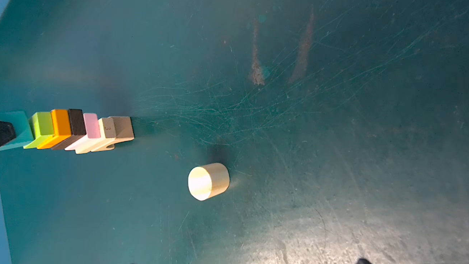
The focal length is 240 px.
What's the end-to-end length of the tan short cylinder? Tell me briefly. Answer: Maybe 4.2cm.
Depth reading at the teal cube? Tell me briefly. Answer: 23.9cm or so.
